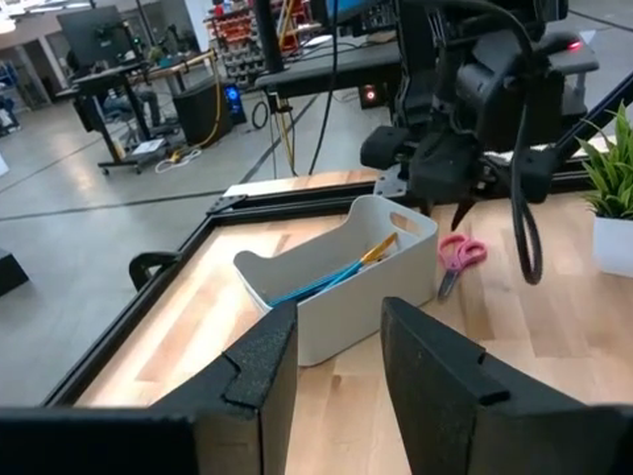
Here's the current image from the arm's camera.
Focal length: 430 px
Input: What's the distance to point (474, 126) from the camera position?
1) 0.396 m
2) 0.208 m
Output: 1
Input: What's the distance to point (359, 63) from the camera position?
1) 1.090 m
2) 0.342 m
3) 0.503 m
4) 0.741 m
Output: 1
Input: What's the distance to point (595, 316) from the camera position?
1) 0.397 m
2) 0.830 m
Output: 1
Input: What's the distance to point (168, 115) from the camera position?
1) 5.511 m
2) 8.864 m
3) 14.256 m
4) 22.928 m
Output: 1
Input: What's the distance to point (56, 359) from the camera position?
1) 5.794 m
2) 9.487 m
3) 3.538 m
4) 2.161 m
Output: 4
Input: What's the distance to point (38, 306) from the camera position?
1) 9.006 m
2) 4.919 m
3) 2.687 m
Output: 3
